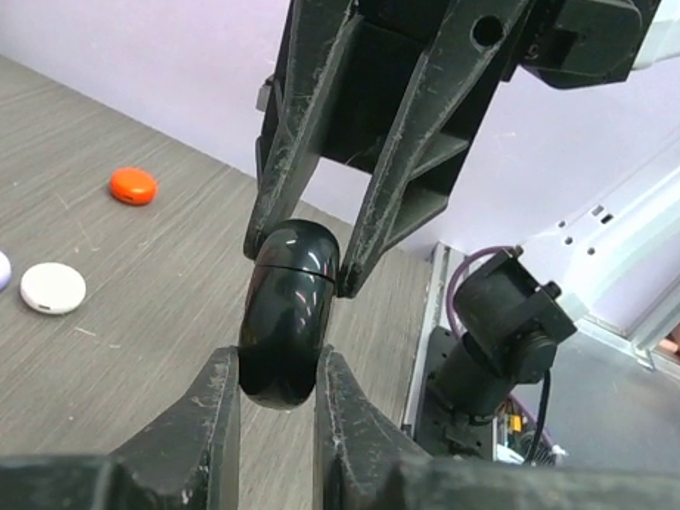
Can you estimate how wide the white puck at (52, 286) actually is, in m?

0.048

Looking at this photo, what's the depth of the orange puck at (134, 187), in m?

0.609

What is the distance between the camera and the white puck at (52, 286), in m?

0.458

